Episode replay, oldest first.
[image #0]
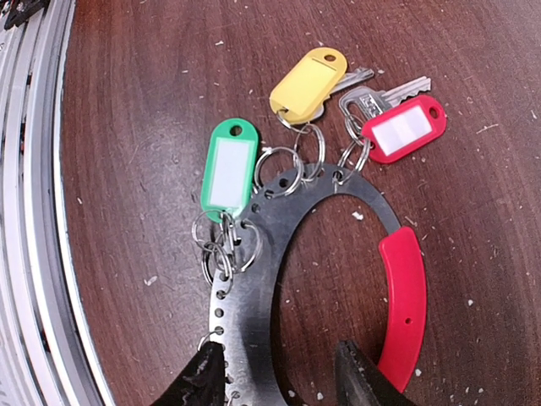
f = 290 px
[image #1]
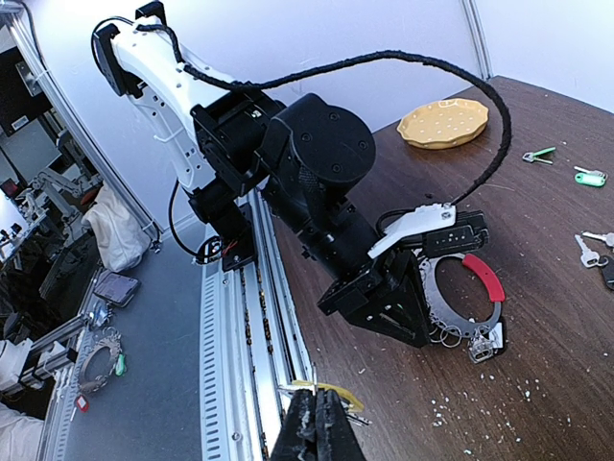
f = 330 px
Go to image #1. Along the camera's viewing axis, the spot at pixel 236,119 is 268 mm out.
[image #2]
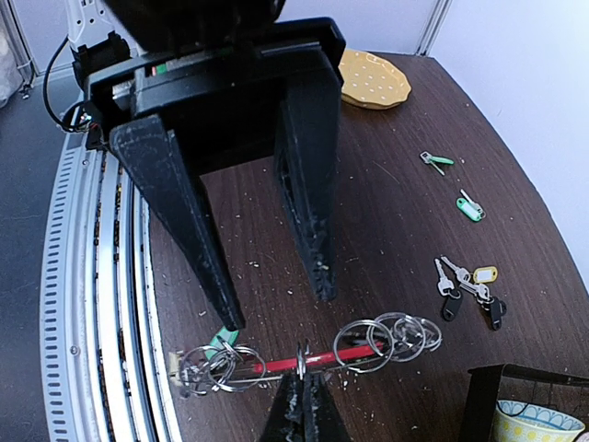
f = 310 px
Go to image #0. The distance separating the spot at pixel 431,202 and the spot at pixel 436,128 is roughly 36 mm.
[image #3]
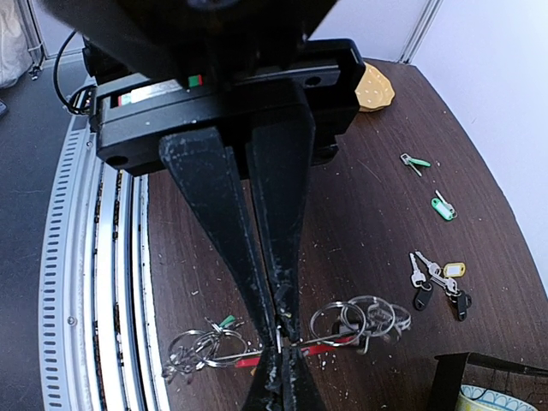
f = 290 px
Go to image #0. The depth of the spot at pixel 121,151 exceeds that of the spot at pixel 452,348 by 31 mm.
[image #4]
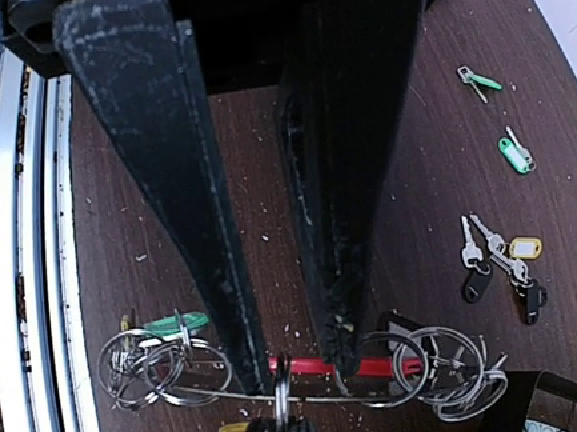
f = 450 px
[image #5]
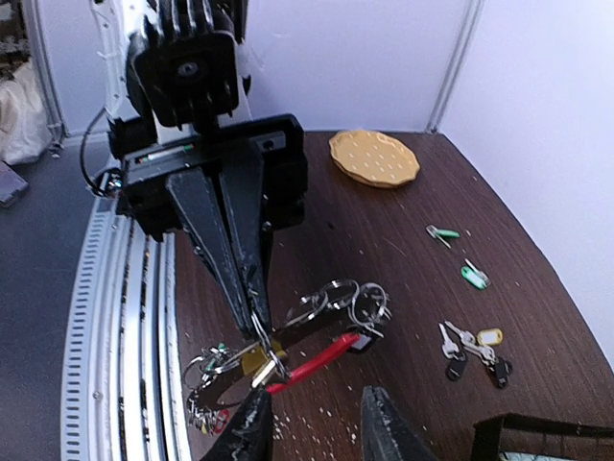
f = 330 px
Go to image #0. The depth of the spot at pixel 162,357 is 122 mm.
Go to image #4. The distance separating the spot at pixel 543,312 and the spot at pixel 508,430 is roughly 176 mm.
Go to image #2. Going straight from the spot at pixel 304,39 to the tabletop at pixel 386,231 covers 340 mm.
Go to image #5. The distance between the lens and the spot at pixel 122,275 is 415 mm.
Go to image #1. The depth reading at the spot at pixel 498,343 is 274 mm.
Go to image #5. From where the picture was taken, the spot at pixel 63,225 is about 453 mm away.
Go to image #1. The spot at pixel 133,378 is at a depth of 446 mm.
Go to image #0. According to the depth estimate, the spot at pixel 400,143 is 121 mm from the camera.
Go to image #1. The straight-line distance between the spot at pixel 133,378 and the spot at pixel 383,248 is 462 mm.
